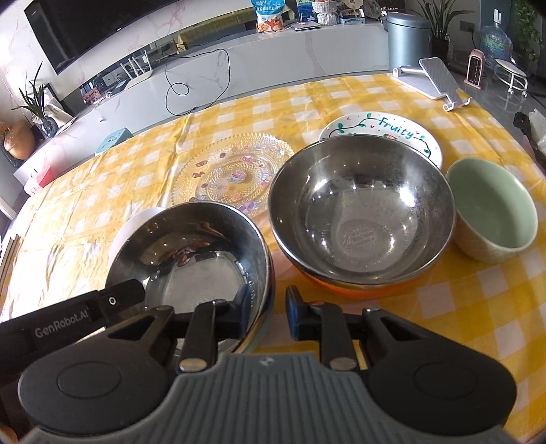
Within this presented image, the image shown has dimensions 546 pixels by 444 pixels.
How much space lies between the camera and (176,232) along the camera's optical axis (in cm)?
17.2

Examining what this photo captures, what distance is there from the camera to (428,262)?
116mm

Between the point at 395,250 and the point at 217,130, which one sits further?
the point at 217,130

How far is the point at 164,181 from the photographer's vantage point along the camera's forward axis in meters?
0.320

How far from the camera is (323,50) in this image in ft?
3.618

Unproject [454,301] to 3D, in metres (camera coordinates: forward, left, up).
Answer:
(0.154, -0.143, -0.055)

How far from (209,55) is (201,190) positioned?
3.937 ft

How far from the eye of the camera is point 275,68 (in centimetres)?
118.0

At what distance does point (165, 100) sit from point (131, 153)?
1086mm

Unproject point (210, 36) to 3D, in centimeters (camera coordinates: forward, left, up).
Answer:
(119.2, 35.6, 117.5)

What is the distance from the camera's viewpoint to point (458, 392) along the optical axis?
0.122 feet

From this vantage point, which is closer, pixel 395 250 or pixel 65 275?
pixel 395 250

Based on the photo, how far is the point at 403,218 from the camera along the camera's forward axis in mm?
161

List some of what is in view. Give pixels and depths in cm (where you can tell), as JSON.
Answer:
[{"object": "clear glass plate", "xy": [232, 171]}, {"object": "green ceramic bowl", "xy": [495, 208]}, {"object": "white phone stand", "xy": [433, 80], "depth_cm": 27.4}]

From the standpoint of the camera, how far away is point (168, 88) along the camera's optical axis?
1.189m

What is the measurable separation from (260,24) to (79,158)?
1.501 meters

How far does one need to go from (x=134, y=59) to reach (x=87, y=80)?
0.432 metres

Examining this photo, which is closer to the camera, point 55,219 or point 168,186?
point 168,186
